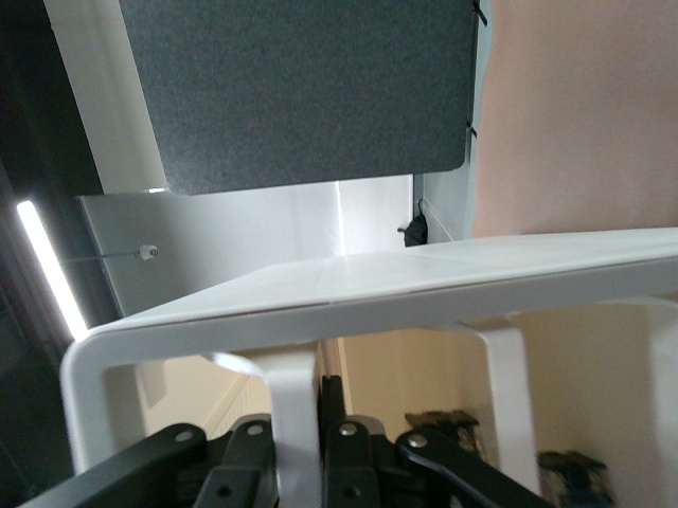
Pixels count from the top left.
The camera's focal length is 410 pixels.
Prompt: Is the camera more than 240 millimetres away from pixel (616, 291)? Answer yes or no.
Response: no

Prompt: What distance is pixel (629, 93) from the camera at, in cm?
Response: Close to 27.8 centimetres.

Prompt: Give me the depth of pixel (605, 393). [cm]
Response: Close to 19.4 centimetres.

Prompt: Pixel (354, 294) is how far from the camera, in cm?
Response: It's roughly 12.6 centimetres from the lens.

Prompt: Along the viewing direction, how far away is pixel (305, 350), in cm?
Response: The depth is 13.1 centimetres.

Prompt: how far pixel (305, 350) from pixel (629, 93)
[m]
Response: 0.292 metres or so.

